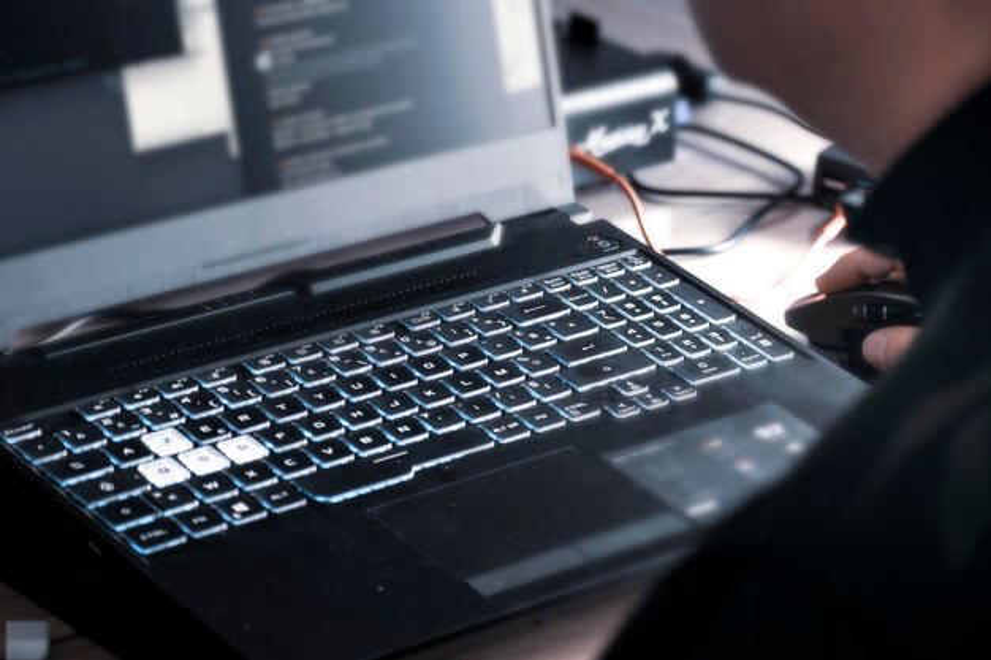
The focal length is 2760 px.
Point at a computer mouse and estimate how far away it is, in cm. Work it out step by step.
Location: (854, 320)
Opposite edges: (789, 326), (918, 304)
Span in pixels = √((918 − 789)² + (326 − 304)²) = 131 px
True span ≈ 6.7 cm
Distance from the camera = focal length × true span / span in pixels = 2760 × 6.7 / 131 = 141.2 cm
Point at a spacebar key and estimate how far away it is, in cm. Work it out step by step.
Location: (355, 478)
Opposite edges: (301, 489), (412, 467)
Span in pixels = √((412 − 301)² + (489 − 467)²) = 113 px
True span ≈ 5.0 cm
Distance from the camera = focal length × true span / span in pixels = 2760 × 5.0 / 113 = 122.1 cm
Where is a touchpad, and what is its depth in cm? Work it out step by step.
Location: (531, 521)
Opposite edges: (388, 527), (679, 518)
Span in pixels = √((679 − 388)² + (527 − 518)²) = 291 px
True span ≈ 12.7 cm
Distance from the camera = focal length × true span / span in pixels = 2760 × 12.7 / 291 = 120.5 cm
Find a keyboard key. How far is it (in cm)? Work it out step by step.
Location: (607, 371)
Opposite edges: (558, 377), (653, 361)
Span in pixels = √((653 − 558)² + (377 − 361)²) = 96 px
True span ≈ 4.6 cm
Distance from the camera = focal length × true span / span in pixels = 2760 × 4.6 / 96 = 132.2 cm
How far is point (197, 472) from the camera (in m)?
1.23
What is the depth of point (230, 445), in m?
1.25
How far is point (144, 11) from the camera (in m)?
1.33
